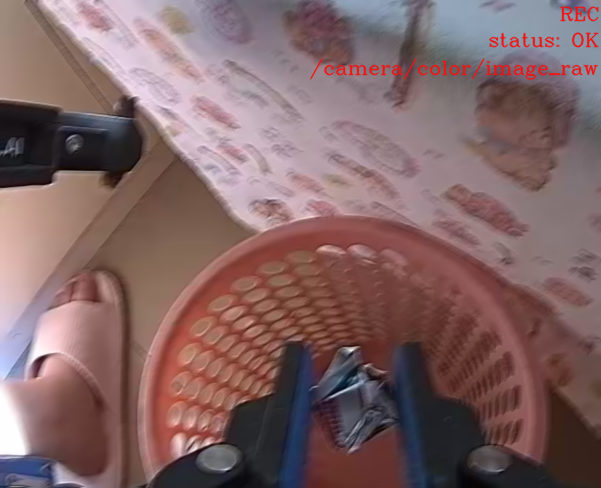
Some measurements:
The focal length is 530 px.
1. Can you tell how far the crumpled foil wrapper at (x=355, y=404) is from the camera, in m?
About 0.121 m.
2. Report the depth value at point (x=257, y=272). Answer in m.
About 0.362 m.
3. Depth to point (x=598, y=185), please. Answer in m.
About 0.111 m.
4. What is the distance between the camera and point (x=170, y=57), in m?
About 0.235 m.
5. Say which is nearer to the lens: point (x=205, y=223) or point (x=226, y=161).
Point (x=226, y=161).
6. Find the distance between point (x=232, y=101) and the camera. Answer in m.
About 0.239 m.
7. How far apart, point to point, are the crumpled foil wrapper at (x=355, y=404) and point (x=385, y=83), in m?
About 0.083 m.
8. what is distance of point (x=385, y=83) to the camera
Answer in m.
About 0.136 m.
